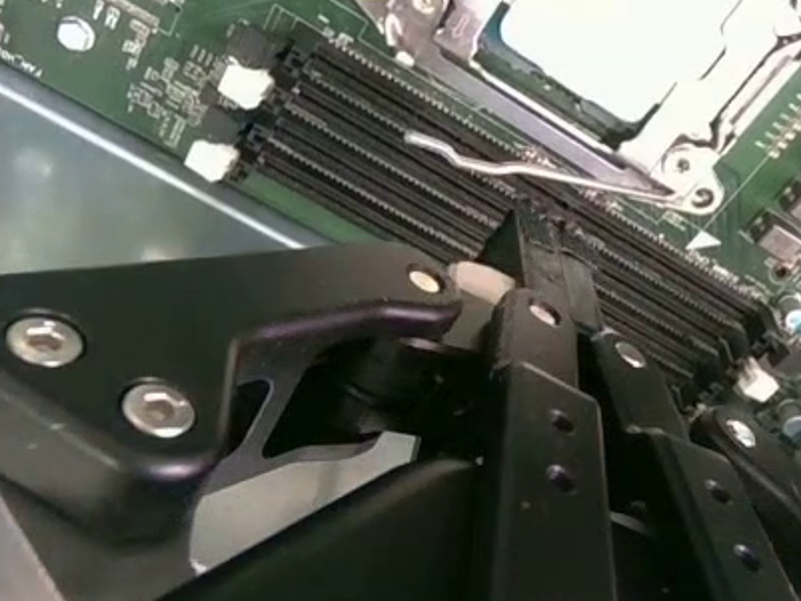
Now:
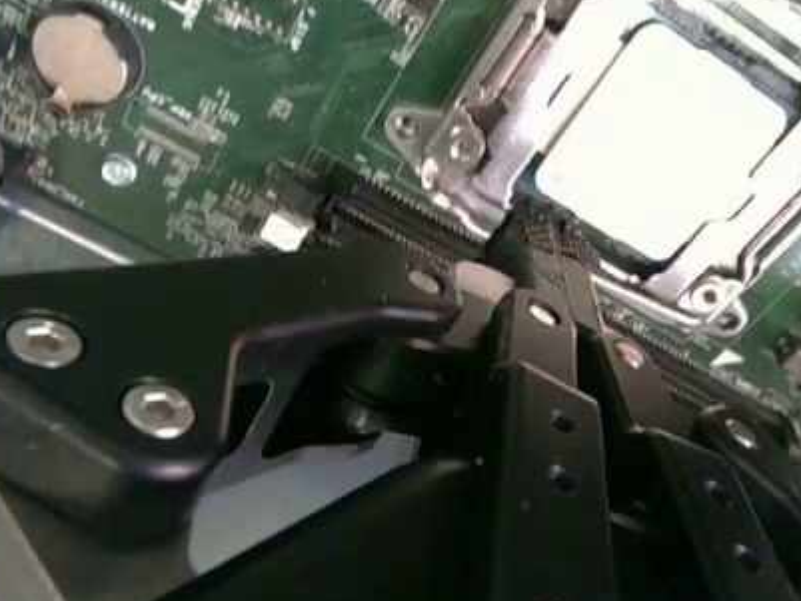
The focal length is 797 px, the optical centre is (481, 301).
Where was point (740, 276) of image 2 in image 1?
[713, 145]
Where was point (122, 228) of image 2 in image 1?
[81, 100]
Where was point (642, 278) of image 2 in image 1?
[613, 146]
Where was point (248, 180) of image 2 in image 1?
[209, 46]
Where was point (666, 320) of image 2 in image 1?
[639, 195]
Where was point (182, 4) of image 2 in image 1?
out of view
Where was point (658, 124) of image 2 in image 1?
out of view
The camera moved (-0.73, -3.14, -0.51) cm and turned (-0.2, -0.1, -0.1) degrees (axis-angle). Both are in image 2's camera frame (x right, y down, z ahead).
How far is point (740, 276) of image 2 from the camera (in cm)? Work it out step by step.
Match in image 1: (713, 145)
Lens distortion: small
With the camera's turn undone = (713, 145) rotated by (0.2, 0.1, 0.1) degrees = (715, 142)
Parallax in y = 142 − 276 = -134 px
Pixels from centre = 142 − 301 = -159 px
Depth = (focal length × move down − pixels from centre × move ahead) ÷ parallax = (797 × (-3.14) − (-159) × (-0.51)) ÷ (-134) = (-2502.58 − 81.09) ÷ (-134) = -2583.67 ÷ (-134) = 19.3 cm
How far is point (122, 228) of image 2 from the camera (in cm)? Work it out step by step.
Match in image 1: (81, 100)
Lens distortion: small
With the camera's turn undone = (81, 100) rotated by (0.2, 0.1, 0.1) degrees = (83, 97)
Parallax in y = 97 − 228 = -131 px
Pixels from centre = 97 − 301 = -204 px
Depth = (focal length × move down − pixels from centre × move ahead) ÷ parallax = (797 × (-3.14) − (-204) × (-0.51)) ÷ (-131) = (-2502.58 − 104.04) ÷ (-131) = -2606.62 ÷ (-131) = 19.9 cm
